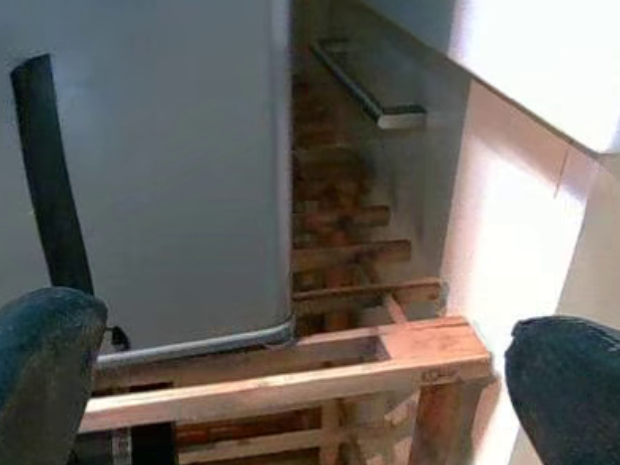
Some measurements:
The black strip @ [54, 196] is at a depth of 24.2 centimeters.
By my estimate, the point at [162, 332] is 29.0 centimeters from the camera.
In this photo, of the point at [46, 43] and the point at [239, 400], the more distant one is the point at [239, 400].
The point at [601, 266] appears at a camera distance of 25.7 centimeters.
